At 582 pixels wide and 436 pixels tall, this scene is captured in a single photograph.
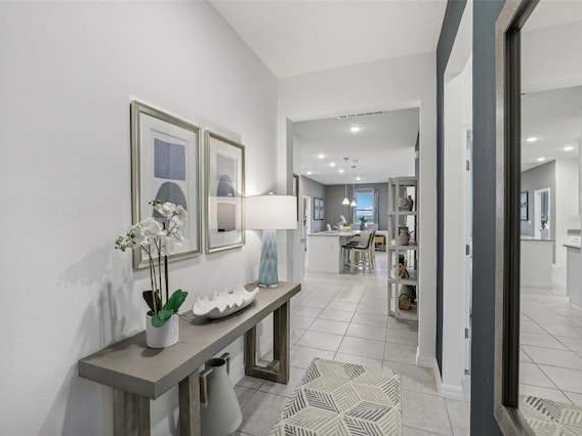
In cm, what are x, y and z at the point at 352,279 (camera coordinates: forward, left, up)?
(633, -124, -125)

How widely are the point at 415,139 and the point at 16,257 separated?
5868 mm

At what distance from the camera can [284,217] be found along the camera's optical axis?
2.38 m

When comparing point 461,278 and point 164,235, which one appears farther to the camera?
point 461,278

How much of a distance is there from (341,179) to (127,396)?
1074 centimetres

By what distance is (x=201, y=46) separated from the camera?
2.00m

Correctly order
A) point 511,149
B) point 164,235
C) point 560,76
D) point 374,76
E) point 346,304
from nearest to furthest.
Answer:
point 560,76
point 511,149
point 164,235
point 374,76
point 346,304

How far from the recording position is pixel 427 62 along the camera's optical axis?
271 cm

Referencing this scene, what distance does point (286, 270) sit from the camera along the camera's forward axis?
10.3 ft

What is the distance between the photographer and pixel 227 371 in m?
2.06

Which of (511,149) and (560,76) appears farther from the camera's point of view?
(511,149)

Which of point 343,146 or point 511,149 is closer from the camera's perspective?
point 511,149

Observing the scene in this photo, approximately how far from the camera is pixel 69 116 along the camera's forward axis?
1.18m

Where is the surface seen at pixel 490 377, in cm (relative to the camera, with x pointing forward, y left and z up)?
(113, -70, -56)

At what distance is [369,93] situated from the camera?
287 cm

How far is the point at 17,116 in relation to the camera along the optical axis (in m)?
1.02

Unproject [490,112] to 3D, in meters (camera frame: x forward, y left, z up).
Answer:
(1.12, -0.70, 0.37)

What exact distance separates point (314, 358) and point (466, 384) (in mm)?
1198

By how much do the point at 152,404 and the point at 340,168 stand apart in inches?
313

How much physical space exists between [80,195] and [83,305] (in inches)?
17.7

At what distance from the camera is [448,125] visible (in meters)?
2.33

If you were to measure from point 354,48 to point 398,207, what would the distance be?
2.01 m

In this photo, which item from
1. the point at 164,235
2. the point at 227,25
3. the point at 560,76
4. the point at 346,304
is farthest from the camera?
the point at 346,304
